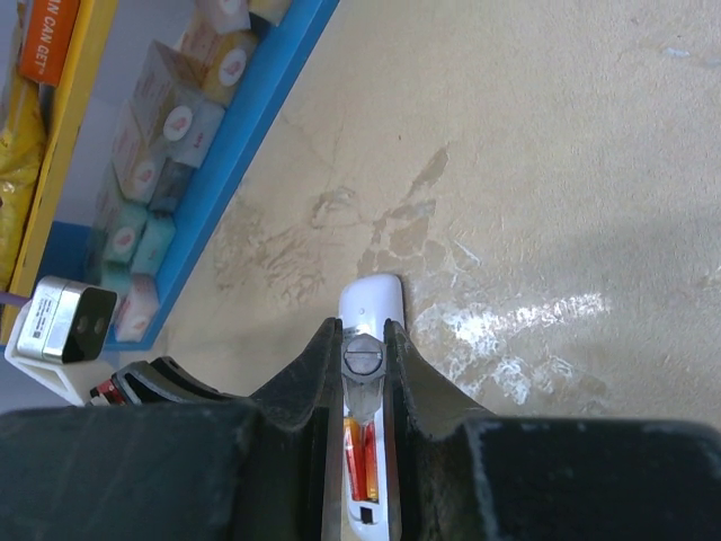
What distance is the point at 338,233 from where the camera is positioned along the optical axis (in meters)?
0.298

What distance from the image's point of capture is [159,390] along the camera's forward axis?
0.225 m

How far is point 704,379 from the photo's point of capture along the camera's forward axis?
148 millimetres

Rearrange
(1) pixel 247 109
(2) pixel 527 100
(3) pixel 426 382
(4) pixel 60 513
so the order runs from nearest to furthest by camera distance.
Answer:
(4) pixel 60 513 < (3) pixel 426 382 < (2) pixel 527 100 < (1) pixel 247 109

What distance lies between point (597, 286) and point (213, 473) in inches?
6.98

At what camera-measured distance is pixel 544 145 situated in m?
0.199

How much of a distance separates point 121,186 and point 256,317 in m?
0.223

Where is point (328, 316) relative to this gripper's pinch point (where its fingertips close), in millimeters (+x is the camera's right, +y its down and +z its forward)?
(-26, 8, 146)

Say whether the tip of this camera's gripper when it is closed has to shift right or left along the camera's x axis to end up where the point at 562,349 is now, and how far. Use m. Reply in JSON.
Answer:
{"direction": "right", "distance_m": 0.082}

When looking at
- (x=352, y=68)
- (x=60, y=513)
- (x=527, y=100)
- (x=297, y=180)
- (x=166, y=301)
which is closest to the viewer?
(x=60, y=513)

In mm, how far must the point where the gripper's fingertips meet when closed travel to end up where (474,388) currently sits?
87

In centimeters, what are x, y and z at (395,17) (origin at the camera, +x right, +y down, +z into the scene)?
(1.7, -16.5, 27.9)

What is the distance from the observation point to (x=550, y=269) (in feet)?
0.627

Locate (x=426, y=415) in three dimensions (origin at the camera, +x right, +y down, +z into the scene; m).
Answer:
(0.009, 0.022, 0.072)

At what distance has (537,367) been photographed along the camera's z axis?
0.190 metres

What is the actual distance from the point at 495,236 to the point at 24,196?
1.218ft

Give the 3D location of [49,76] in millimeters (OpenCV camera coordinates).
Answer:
(-238, -150, 325)

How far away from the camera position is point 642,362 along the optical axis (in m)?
0.162

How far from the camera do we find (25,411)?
35 millimetres

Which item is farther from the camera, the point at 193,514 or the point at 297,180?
the point at 297,180

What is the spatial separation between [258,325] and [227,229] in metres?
0.111

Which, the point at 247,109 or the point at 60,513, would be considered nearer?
the point at 60,513

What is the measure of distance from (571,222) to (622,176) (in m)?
0.026

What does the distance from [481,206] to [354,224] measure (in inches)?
3.70

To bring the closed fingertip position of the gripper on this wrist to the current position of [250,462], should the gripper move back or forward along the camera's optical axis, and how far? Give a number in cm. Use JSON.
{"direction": "back", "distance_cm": 10.9}

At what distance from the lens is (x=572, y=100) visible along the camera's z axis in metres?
0.192

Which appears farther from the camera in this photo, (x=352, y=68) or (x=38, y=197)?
(x=38, y=197)
